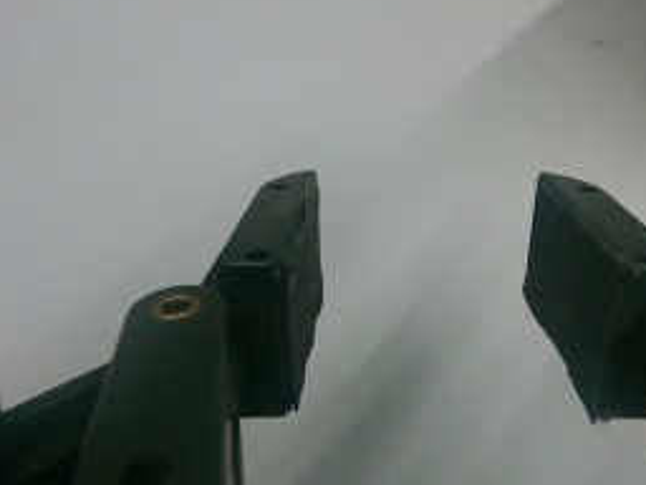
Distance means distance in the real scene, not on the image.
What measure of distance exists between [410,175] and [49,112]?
10.8 cm

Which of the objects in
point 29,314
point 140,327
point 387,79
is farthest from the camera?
point 387,79

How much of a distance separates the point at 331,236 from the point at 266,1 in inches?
4.00

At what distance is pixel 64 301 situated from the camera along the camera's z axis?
0.461 ft

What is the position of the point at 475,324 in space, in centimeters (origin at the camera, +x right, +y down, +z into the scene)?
(4.0, 2.1, 13.9)

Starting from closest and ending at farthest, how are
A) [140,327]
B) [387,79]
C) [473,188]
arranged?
[140,327] → [473,188] → [387,79]

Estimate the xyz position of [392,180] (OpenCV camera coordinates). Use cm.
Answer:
(2.1, -1.8, 16.2)

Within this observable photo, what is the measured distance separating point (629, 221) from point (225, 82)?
5.31 inches

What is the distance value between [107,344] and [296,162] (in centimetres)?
7.0

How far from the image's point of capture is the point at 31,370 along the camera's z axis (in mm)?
132

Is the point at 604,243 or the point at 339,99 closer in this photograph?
the point at 604,243

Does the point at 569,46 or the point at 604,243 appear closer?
the point at 604,243

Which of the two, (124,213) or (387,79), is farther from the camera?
(387,79)

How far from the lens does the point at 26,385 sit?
0.13 meters

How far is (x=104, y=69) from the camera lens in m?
0.18

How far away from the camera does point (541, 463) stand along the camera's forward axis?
0.397 ft

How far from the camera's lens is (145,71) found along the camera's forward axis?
181 mm

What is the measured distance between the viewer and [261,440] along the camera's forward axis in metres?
0.12

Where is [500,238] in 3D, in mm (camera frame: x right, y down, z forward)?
(51, -1, 152)

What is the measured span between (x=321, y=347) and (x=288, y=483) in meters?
0.03

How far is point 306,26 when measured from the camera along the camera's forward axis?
7.68 inches

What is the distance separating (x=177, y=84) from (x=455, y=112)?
8.9 cm

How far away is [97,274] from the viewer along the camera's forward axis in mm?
144
